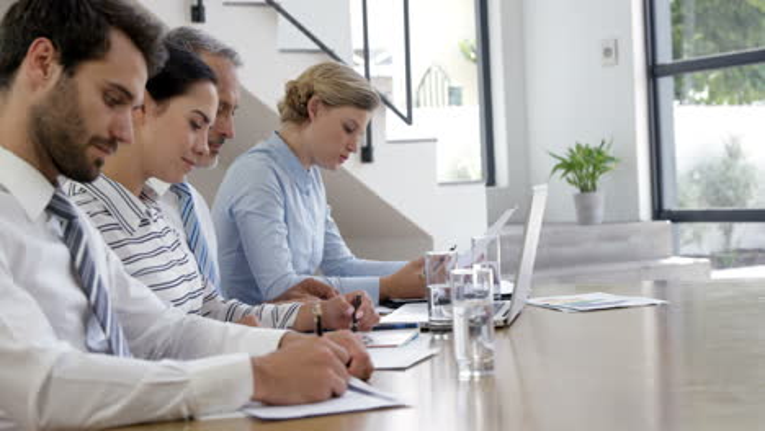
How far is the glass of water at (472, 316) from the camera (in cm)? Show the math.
Endpoints: (471, 267), (475, 377)
Actual span: about 16.2 cm
Span in the image = sqrt((475 - 471)^2 + (377 - 267)^2) = 110 px
Focal length: about 1000 px
Depth = focal length * actual span / span in the image = 1000 * 16.2 / 110 = 147.3 cm
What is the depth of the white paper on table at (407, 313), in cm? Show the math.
Endpoints: (380, 317), (428, 317)
Actual span: about 10.3 cm
Span in the image = 428 - 380 = 48 px
Depth = focal length * actual span / span in the image = 1000 * 10.3 / 48 = 214.6 cm
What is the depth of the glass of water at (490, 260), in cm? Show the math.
Endpoints: (492, 235), (495, 299)
Actual span: about 13.8 cm
Span in the image = sqrt((495 - 492)^2 + (299 - 235)^2) = 64 px
Depth = focal length * actual span / span in the image = 1000 * 13.8 / 64 = 215.6 cm
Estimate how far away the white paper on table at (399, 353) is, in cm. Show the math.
Endpoints: (373, 365), (437, 348)
Actual span: about 10.7 cm
Span in the image = sqrt((437 - 373)^2 + (365 - 348)^2) = 66 px
Depth = focal length * actual span / span in the image = 1000 * 10.7 / 66 = 162.1 cm
